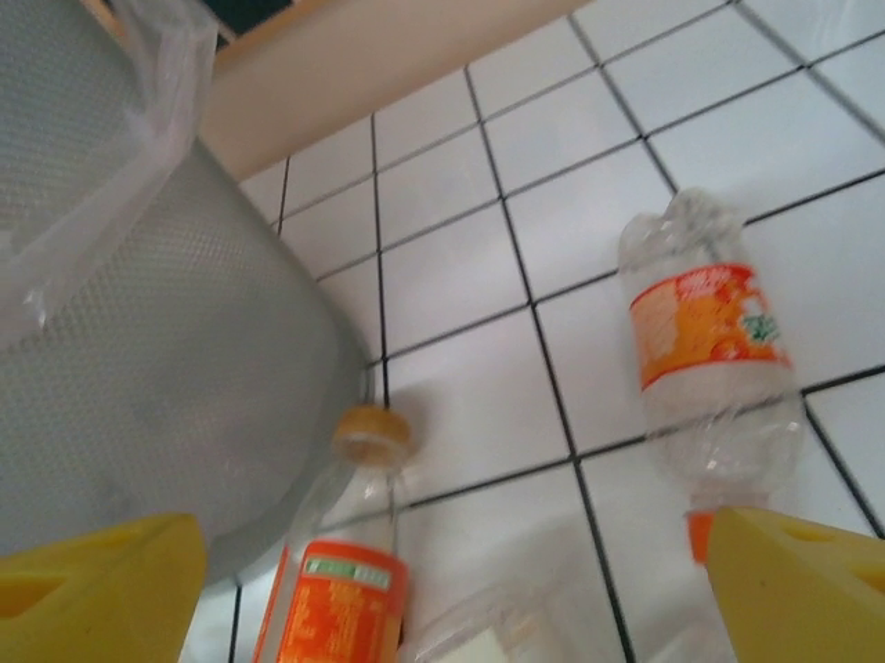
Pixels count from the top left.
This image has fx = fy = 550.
**Question:** Would the part of the bin at (x=138, y=373) survive a crop that discards the left half of the image?
**Answer:** no

**Question:** To drag the bin at (x=138, y=373) away from the centre of the photo, which way should it be pulled, right or left?
**Answer:** left

